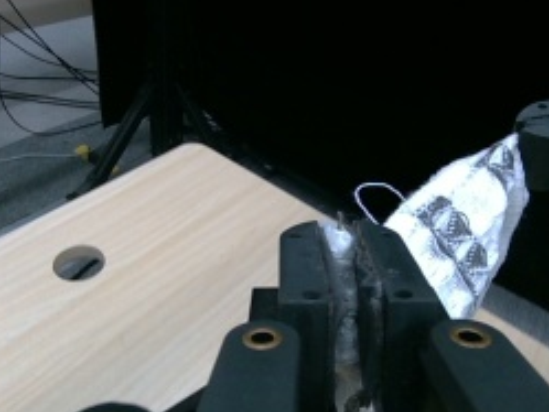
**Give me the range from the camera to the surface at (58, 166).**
157.9cm

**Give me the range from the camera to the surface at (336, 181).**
140.8cm

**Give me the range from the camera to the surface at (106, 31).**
140.6cm

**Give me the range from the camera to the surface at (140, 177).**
60.6cm

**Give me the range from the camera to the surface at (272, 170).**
154.9cm

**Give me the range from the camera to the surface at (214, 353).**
43.0cm

